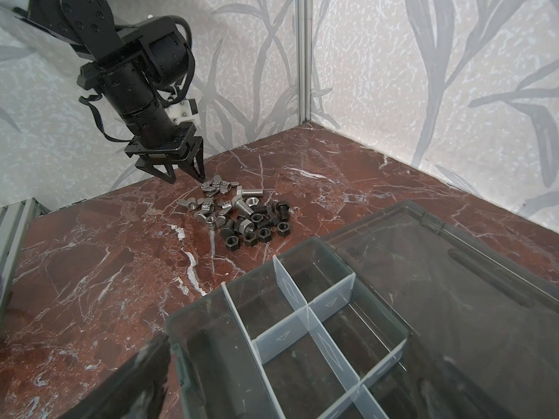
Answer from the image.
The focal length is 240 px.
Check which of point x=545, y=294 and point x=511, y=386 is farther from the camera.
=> point x=545, y=294
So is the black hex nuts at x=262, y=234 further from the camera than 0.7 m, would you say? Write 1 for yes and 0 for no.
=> 0
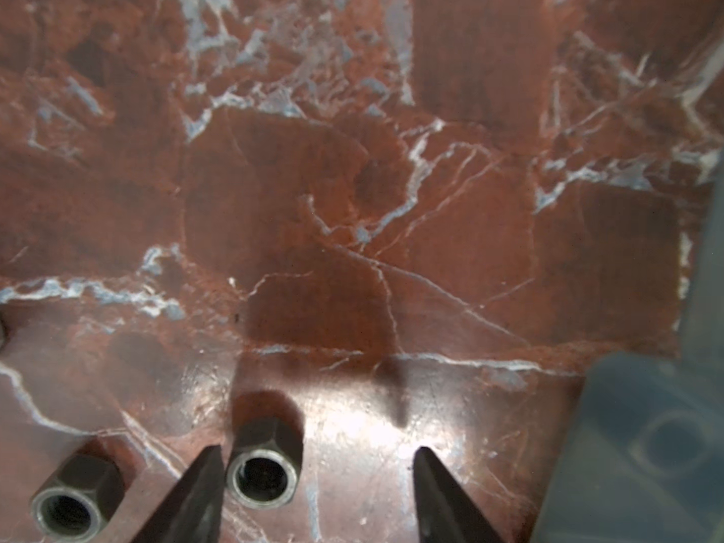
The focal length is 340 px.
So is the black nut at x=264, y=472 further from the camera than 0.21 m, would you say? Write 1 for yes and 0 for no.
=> 0
